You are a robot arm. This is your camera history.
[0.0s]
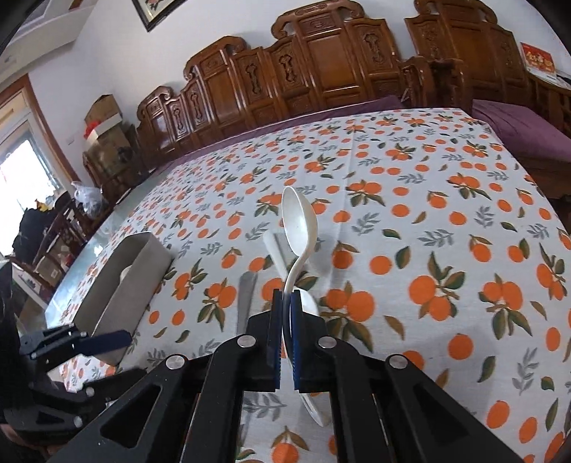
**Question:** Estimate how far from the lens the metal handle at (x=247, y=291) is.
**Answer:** 8.9 in

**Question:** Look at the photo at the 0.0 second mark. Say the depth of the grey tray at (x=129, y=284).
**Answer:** 9.6 in

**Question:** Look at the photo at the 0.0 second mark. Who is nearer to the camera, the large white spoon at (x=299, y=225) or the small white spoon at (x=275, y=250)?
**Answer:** the large white spoon

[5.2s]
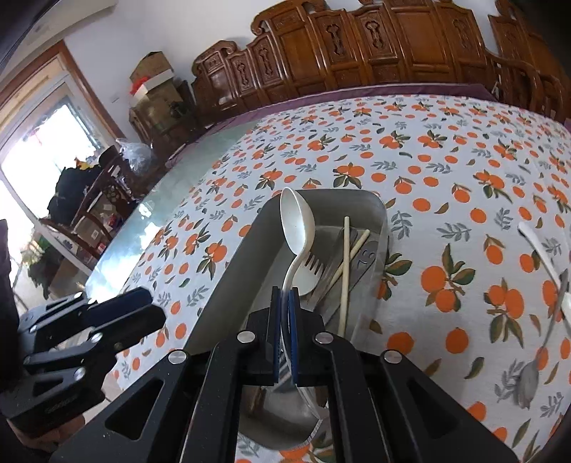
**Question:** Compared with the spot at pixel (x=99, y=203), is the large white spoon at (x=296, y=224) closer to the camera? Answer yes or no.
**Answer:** yes

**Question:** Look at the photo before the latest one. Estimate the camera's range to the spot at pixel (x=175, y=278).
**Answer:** 11.4 in

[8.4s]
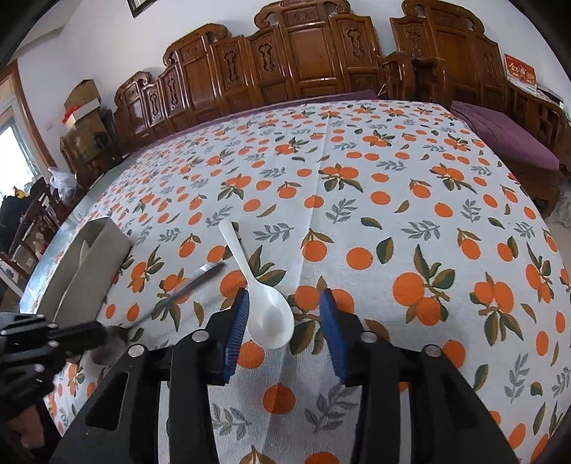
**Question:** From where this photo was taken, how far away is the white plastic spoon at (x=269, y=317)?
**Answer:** 5.8 in

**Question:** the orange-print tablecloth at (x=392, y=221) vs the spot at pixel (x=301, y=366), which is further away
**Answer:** the orange-print tablecloth at (x=392, y=221)

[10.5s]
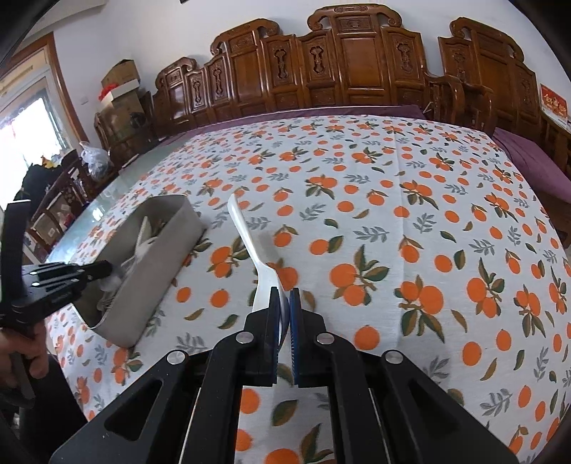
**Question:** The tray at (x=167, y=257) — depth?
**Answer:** 9.1 in

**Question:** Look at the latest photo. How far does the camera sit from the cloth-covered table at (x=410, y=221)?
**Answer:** 8.7 in

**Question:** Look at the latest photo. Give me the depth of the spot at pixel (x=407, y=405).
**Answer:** 1.7 in

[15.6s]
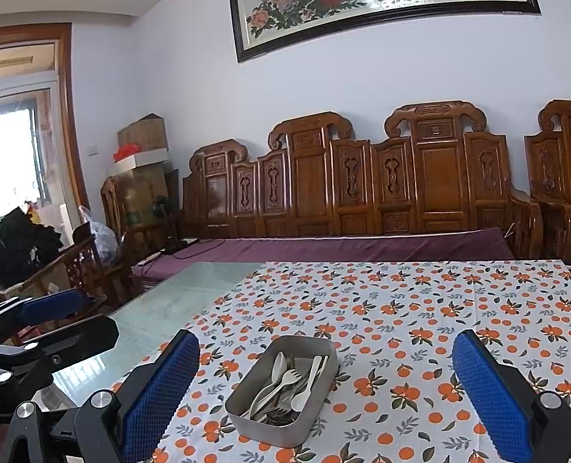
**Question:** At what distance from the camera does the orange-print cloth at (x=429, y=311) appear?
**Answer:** 24.4 in

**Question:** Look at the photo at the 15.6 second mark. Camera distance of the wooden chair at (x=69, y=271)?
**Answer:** 46.4 in

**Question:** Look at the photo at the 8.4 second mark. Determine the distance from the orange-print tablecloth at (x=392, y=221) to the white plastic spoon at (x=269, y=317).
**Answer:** 5.3 in

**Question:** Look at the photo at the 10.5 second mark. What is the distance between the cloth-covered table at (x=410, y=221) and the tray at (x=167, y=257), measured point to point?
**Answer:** 11.2 in

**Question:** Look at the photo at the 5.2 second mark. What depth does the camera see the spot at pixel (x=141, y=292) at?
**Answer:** 5.3 in

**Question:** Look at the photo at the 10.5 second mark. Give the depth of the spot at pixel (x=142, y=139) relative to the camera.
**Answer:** 59.7 in

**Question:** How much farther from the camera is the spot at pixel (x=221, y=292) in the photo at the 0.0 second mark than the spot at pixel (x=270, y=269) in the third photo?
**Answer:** 2.3 in

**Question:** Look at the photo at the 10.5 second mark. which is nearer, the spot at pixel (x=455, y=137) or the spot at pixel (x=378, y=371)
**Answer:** the spot at pixel (x=378, y=371)

